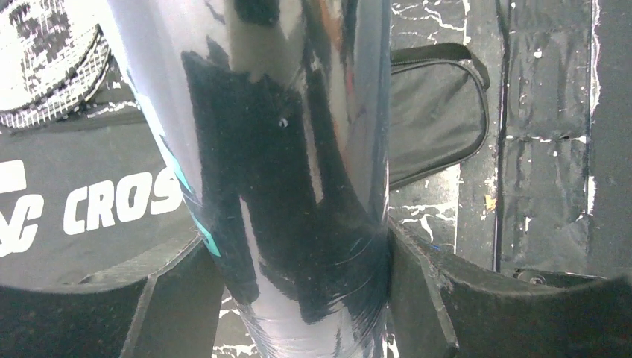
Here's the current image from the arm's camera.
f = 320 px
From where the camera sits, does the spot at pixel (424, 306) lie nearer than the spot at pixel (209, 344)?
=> Yes.
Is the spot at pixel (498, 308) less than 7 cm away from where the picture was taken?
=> Yes.
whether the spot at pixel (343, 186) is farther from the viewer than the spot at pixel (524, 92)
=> No.
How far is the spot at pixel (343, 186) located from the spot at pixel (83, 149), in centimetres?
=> 40.5 cm.
